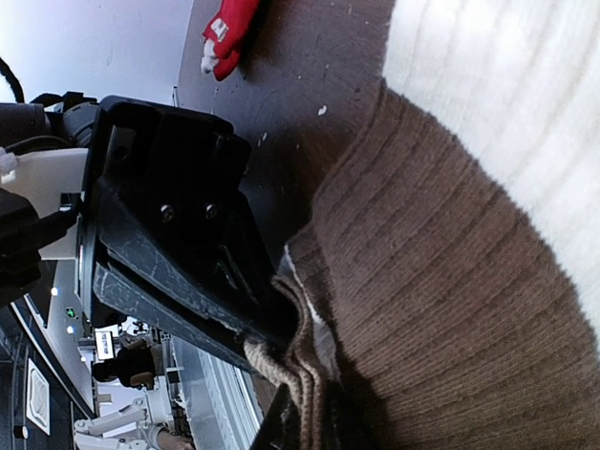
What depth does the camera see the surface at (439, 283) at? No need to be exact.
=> ~61 millimetres
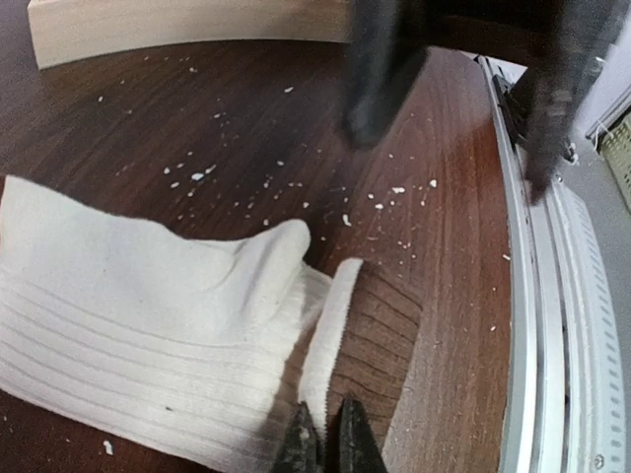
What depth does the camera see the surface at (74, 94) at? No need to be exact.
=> ~148 millimetres
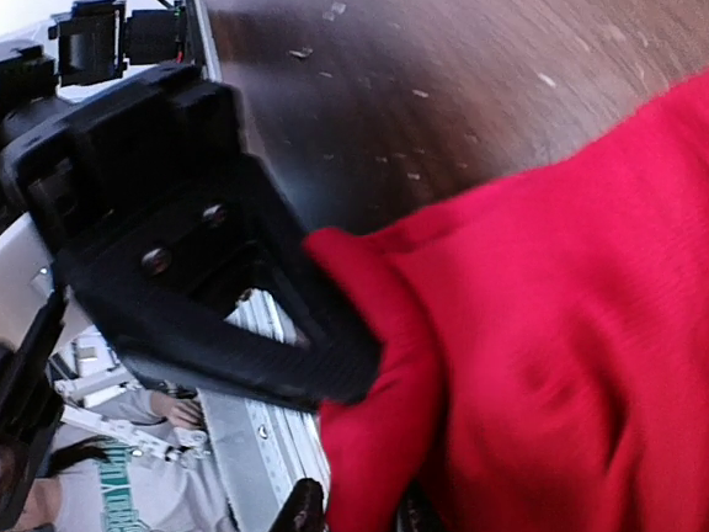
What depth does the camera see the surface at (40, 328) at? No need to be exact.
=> ~94 millimetres
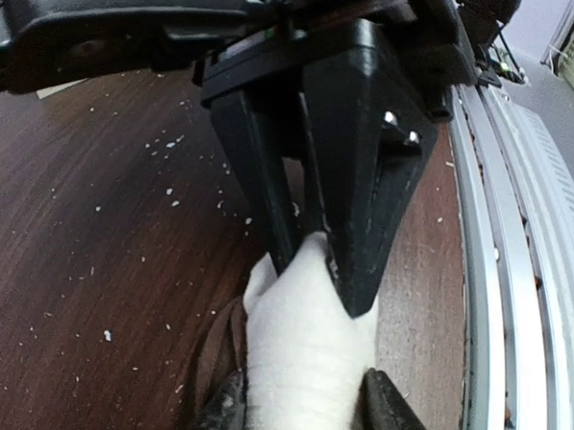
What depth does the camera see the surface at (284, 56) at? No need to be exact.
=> ~87 millimetres
